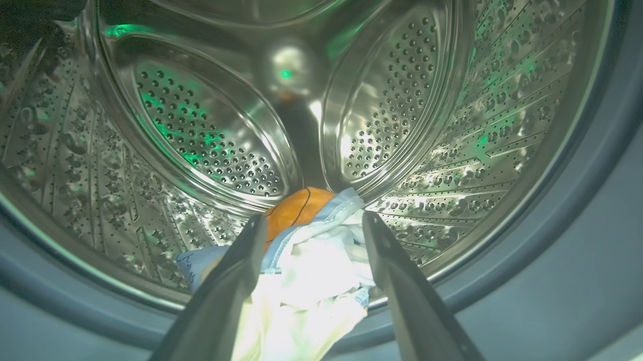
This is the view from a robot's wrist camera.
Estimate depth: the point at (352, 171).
430mm

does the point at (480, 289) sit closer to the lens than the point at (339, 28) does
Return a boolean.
True

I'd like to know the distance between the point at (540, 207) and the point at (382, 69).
308mm

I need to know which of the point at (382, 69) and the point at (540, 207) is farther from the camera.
The point at (382, 69)

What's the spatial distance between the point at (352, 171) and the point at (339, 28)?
216mm

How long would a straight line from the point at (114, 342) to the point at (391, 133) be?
405mm

